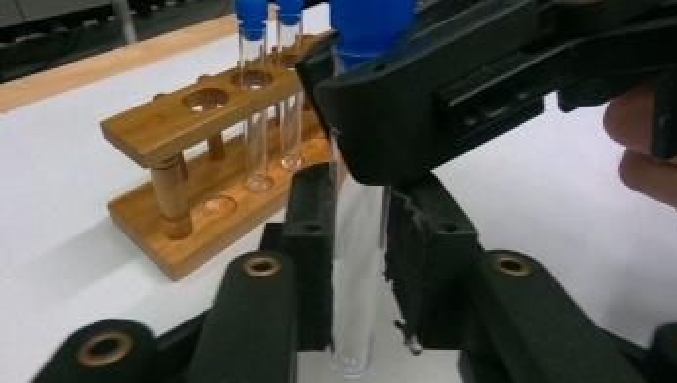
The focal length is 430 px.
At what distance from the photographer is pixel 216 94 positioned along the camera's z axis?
212mm

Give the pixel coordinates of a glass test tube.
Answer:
(357, 274)

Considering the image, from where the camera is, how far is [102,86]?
372 mm

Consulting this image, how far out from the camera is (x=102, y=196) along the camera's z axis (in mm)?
269

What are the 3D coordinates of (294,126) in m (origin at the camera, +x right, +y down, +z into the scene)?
(-0.028, -0.041, 0.263)

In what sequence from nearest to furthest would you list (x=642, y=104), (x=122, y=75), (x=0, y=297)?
(x=642, y=104) → (x=0, y=297) → (x=122, y=75)

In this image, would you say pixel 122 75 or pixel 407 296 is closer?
pixel 407 296

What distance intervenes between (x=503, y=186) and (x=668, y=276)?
105 mm

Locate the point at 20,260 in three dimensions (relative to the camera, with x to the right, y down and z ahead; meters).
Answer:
(-0.176, 0.038, 0.226)

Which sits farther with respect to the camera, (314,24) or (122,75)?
(314,24)

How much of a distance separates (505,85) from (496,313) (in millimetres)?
41

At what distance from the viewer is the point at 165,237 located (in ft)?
0.75

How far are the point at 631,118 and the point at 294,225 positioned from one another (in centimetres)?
11.2

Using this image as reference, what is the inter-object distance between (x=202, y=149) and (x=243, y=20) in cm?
13.1

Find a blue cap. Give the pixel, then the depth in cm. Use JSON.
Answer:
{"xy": [372, 4], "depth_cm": 6.7}

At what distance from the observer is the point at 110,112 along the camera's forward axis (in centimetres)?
34.3

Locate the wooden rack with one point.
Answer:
[200, 147]

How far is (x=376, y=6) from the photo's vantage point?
0.07 meters

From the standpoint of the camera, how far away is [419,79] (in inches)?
2.99

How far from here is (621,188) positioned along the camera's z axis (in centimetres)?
31.3
